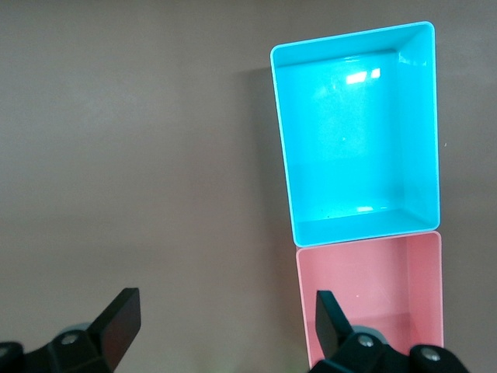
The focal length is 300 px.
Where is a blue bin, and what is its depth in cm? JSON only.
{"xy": [356, 93], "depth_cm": 53.3}
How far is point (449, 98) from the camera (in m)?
0.528
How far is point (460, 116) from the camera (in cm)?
53.3
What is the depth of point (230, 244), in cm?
58.6
